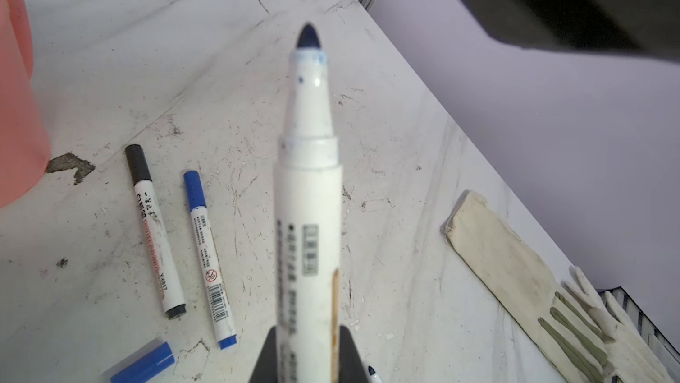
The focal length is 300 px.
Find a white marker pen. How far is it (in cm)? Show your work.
Location: (149, 207)
Endpoints: (134, 144), (177, 316)
Size in the image = √((177 − 134)² + (316 − 144)²) = 177 px
True size ≈ 13.7 cm
Depth = focal length × true size ÷ size in the image = 300 × 13.7 ÷ 177 = 23.2 cm
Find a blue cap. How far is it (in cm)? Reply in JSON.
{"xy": [158, 359], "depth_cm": 19.5}
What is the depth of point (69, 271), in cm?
20.7
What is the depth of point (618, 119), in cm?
46.6
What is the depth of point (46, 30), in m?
0.291
